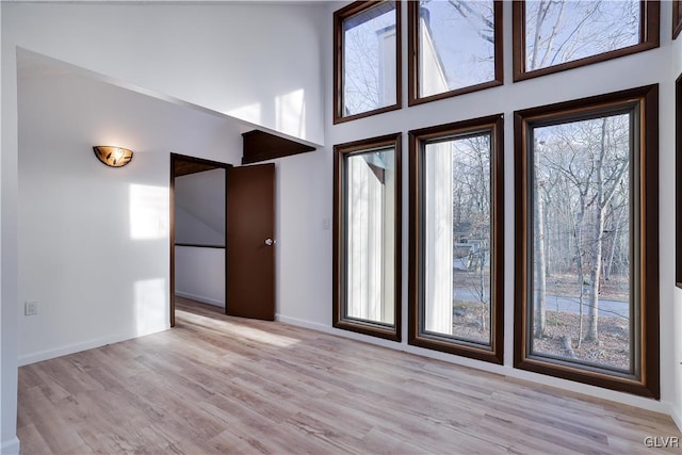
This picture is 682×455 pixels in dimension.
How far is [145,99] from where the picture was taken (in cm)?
360

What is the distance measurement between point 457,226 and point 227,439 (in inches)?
91.8

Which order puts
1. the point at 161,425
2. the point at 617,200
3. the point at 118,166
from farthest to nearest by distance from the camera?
the point at 118,166 → the point at 617,200 → the point at 161,425

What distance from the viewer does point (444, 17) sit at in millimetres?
2977

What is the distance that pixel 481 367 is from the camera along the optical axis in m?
2.69

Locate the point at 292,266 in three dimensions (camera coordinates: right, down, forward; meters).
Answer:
(-0.58, 0.47, 3.99)

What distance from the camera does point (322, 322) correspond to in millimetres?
3717

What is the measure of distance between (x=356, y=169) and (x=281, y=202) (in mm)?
1052

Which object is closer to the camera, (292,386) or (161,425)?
(161,425)

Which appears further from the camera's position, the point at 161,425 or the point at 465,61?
the point at 465,61

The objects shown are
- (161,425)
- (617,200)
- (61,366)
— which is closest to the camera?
(161,425)

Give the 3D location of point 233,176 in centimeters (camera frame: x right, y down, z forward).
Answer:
(-143, -68, 446)

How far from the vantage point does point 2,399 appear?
5.25 ft

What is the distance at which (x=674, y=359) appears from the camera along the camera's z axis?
2.02 metres

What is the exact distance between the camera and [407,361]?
2.87 m

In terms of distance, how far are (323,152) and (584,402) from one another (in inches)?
121

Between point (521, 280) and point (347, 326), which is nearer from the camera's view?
point (521, 280)

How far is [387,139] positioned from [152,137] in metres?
2.54

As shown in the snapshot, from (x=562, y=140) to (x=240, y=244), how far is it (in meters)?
3.65

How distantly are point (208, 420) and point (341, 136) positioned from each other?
276 centimetres

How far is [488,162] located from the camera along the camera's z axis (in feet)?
9.12

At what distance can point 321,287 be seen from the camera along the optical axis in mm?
3734

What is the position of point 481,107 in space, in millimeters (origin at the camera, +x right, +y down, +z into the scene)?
(1137, -977, 2711)
